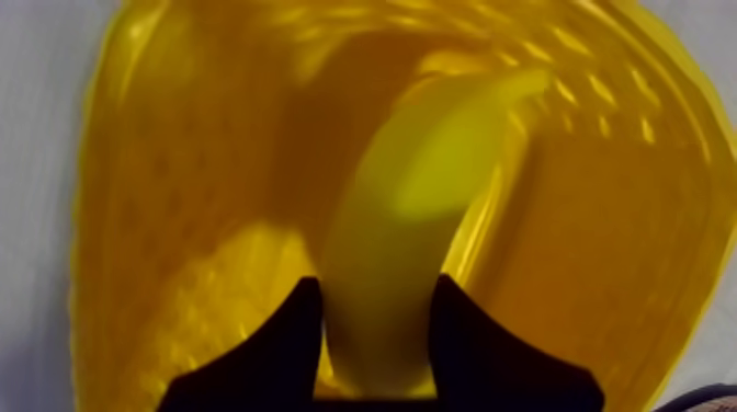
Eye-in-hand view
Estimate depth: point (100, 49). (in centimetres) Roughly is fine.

19 cm

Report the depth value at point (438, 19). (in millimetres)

177 mm

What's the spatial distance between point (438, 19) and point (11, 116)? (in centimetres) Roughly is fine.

27 cm

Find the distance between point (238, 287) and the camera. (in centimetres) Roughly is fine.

21 cm

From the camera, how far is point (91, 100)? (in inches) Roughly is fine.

8 in

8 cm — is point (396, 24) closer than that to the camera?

nope

